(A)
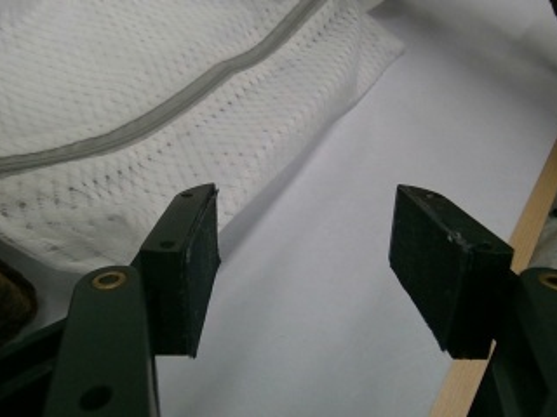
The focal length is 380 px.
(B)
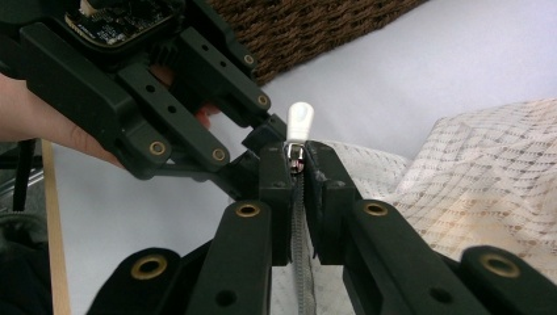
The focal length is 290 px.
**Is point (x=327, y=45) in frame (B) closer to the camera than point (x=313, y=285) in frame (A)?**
No.

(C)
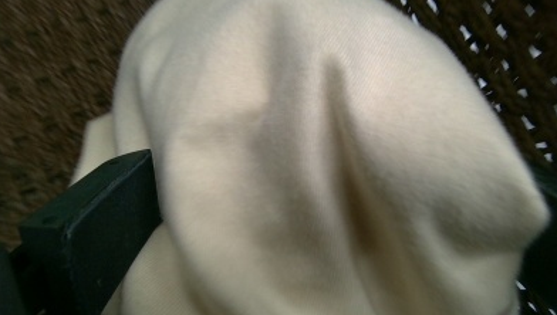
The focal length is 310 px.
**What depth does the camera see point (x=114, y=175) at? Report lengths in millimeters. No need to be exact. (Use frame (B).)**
242

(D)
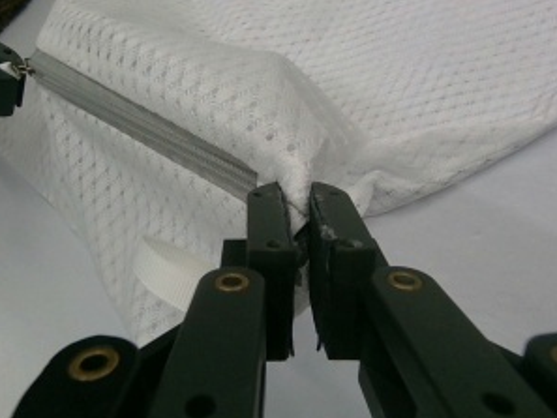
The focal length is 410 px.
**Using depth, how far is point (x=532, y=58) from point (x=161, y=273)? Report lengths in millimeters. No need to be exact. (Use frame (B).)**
301

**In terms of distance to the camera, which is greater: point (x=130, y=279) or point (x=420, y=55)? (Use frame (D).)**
point (x=420, y=55)

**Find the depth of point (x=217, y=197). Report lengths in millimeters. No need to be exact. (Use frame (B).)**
212

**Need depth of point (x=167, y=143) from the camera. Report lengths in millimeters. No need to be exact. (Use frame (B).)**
106

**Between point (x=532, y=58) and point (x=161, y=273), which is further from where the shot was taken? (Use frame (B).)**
point (x=532, y=58)

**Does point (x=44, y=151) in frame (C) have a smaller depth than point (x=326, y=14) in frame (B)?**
Yes.

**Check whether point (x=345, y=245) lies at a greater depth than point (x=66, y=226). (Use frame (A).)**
Yes.

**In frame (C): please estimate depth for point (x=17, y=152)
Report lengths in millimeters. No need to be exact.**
140

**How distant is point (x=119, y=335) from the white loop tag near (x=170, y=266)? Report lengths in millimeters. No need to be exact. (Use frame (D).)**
66

